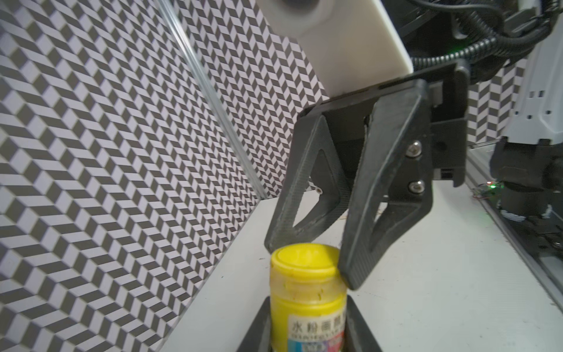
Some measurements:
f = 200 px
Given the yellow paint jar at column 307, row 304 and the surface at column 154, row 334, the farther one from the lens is the surface at column 154, row 334.
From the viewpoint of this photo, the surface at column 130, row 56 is 49 centimetres away.
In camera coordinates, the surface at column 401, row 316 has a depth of 32 centimetres.
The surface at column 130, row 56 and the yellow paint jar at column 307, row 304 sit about 69 centimetres from each other.
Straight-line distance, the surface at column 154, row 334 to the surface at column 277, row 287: 56 centimetres.
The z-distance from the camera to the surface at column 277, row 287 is 8 centimetres.
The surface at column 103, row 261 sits 39 centimetres from the camera.
